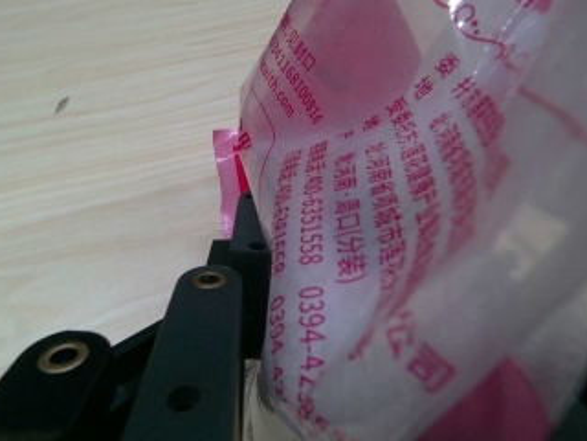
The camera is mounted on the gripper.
the spot at (261, 43) depth from viewpoint ... 30.2 cm.
nearer item, the spot at (312, 353) vs the spot at (314, 63) ... The spot at (312, 353).
nearer to lens (the spot at (285, 289) / the spot at (90, 274)) ... The spot at (285, 289).
the spot at (420, 208) distance from viewpoint ... 7.5 cm.
the spot at (90, 274) distance from the spot at (261, 43) ... 21.2 cm.
camera range to the spot at (343, 133) ... 9.4 cm.
straight-line distance the spot at (314, 63) to the spot at (285, 289) ... 5.7 cm.
spatial distance the spot at (420, 208) to the spot at (312, 353) ... 3.3 cm.
